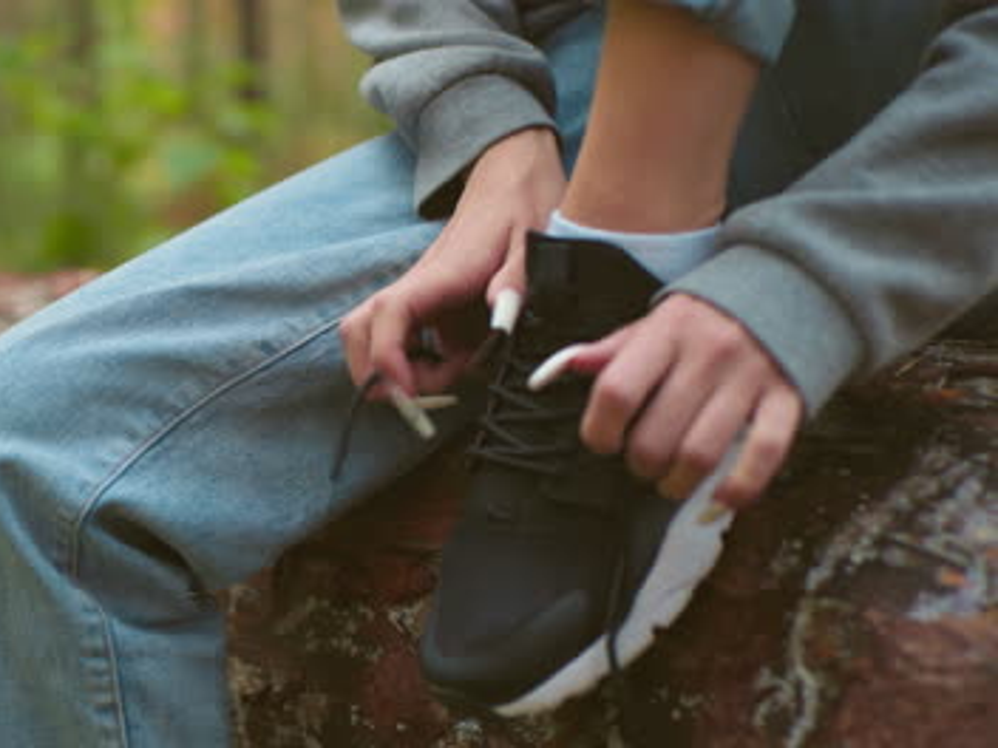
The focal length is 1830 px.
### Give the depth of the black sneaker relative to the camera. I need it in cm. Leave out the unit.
91.6

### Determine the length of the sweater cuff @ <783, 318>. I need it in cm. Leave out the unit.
8.2

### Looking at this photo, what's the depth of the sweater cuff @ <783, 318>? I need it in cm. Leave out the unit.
83.5

